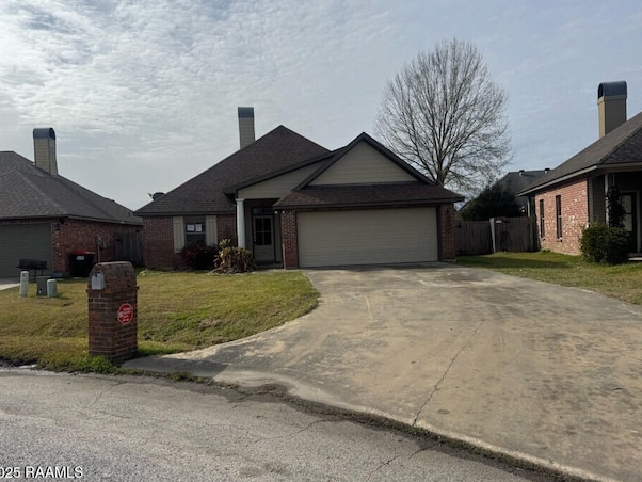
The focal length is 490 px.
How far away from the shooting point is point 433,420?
14.8ft

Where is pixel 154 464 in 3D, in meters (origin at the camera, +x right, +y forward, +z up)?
(-1.26, 3.70, -1.69)

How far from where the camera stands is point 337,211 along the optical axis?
18130 mm

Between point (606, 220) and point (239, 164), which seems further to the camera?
point (239, 164)

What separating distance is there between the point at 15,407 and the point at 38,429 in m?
0.95

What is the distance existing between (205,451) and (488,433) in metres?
2.38

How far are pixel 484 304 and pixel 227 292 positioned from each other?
20.1 ft

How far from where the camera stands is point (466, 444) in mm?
4041

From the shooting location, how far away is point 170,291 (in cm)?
1309

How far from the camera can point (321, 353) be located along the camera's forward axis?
688 centimetres

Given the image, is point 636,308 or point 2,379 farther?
point 636,308

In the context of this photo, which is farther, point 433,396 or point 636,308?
point 636,308

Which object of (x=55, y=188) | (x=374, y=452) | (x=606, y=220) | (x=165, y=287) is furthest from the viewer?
(x=55, y=188)

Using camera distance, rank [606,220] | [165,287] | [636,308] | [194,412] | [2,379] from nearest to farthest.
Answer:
1. [194,412]
2. [2,379]
3. [636,308]
4. [165,287]
5. [606,220]

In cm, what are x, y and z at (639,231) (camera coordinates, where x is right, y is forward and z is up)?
(1138, 1769, 32)

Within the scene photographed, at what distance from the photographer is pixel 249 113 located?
27.9m

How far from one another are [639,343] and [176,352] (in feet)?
21.2

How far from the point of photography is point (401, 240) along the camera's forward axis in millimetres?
18284

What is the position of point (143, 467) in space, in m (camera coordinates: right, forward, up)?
(-1.32, 3.65, -1.69)

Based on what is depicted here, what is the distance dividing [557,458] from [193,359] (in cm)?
478

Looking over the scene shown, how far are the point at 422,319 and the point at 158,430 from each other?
5210 millimetres

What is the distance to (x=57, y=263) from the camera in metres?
19.9

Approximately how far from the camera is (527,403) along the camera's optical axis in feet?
15.6
